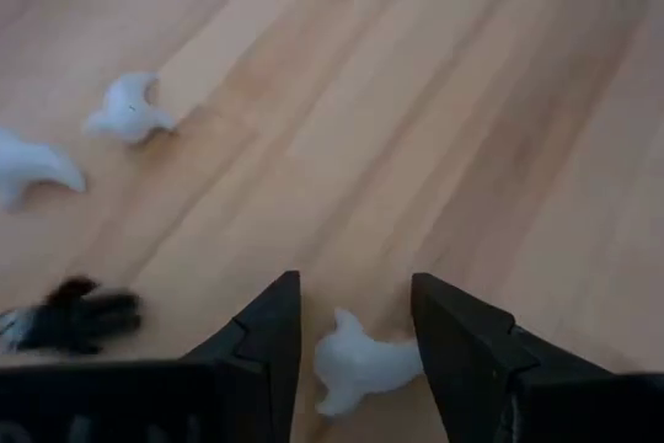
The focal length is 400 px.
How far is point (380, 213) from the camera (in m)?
0.123
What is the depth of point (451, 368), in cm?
8.3
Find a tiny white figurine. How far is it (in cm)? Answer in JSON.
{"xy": [363, 364], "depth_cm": 10.5}
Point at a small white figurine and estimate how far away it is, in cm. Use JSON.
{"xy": [12, 164], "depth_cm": 12.1}
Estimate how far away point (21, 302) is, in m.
0.114
